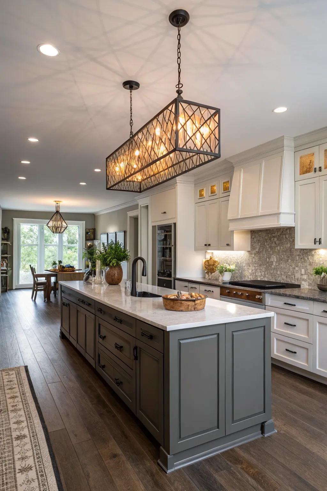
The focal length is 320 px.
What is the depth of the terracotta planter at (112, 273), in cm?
423.8
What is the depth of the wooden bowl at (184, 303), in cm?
236.3
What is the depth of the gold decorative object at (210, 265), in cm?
551.6
